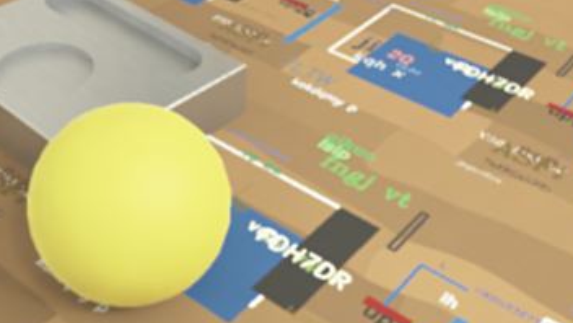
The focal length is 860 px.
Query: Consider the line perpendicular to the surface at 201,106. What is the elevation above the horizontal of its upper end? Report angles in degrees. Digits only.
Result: 0
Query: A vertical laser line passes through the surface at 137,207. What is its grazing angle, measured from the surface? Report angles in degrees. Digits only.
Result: 40
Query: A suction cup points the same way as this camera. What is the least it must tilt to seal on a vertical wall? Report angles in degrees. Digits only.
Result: 39
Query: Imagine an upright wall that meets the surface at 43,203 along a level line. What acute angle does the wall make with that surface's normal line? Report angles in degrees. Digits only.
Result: 64
